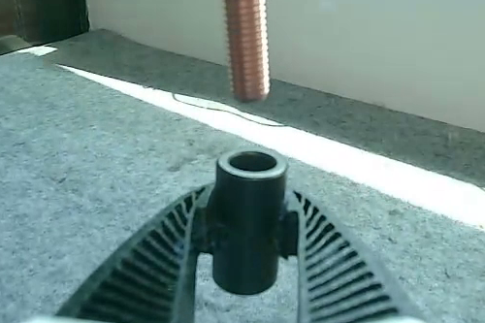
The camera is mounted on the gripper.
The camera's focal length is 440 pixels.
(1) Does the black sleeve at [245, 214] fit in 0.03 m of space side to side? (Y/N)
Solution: Y
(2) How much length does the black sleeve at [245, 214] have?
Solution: It's about 1.6 in long.
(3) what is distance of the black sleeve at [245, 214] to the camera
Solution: It's 4.5 in away.
